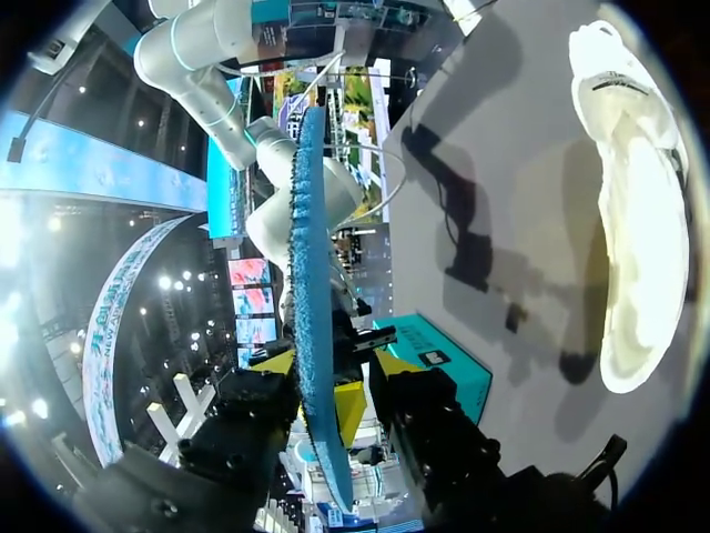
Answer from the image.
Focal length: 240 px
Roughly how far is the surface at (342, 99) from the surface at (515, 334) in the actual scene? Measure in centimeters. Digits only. 271.4
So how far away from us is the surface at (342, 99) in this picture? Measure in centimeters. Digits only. 213.6
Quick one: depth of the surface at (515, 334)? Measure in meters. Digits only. 0.278
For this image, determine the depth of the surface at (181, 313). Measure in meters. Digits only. 4.505
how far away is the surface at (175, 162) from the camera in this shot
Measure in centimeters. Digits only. 393.8
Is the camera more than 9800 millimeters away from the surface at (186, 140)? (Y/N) N
